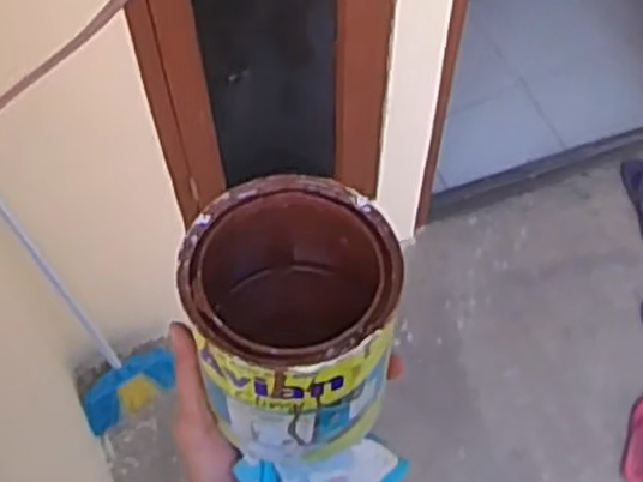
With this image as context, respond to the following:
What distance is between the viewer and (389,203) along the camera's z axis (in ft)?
7.156

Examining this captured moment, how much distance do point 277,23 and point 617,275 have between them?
1257mm

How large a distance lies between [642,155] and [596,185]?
0.212 meters

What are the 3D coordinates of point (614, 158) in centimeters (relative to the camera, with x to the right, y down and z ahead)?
(87.6, -24.6, 271.9)

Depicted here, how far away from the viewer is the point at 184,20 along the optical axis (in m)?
1.485

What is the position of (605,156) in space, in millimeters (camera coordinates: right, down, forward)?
(856, -256, 2748)

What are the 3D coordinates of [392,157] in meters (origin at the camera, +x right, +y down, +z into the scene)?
(0.163, -0.191, 2.062)

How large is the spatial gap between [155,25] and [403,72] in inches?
22.26

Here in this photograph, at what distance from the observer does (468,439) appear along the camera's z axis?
7.708 ft

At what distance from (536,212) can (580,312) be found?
0.980 feet

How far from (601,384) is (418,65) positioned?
1.063 metres

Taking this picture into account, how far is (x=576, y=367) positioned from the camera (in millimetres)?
2384

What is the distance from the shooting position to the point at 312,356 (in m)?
0.397

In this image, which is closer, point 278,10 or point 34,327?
point 34,327

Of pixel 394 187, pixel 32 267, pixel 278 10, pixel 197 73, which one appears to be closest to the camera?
pixel 197 73

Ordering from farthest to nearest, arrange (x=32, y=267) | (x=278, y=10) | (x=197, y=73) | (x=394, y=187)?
(x=278, y=10), (x=394, y=187), (x=32, y=267), (x=197, y=73)

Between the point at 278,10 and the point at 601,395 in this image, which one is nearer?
the point at 601,395

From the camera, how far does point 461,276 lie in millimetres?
2423

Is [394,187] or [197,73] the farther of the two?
[394,187]

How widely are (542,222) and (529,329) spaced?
1.034ft

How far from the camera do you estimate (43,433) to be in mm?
1828

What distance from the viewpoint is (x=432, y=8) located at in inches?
65.90

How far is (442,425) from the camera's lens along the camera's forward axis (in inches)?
93.71
